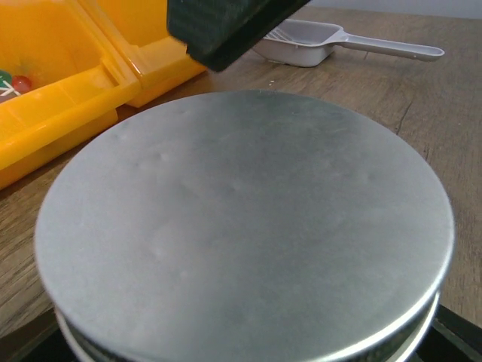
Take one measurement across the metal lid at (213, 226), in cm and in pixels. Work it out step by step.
Real size: about 7.3 cm
Endpoints: (36, 226), (453, 226)
Apparent size = 453 - 36 = 417 px
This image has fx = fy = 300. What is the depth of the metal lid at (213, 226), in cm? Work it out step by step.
Depth = focal length * real size / apparent size = 300 * 7.3 / 417 = 5.3 cm
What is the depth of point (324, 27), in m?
0.330
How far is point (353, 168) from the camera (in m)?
0.062
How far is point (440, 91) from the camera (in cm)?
24.8
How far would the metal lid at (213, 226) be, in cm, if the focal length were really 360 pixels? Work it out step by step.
Depth = focal length * real size / apparent size = 360 * 7.3 / 417 = 6.3 cm
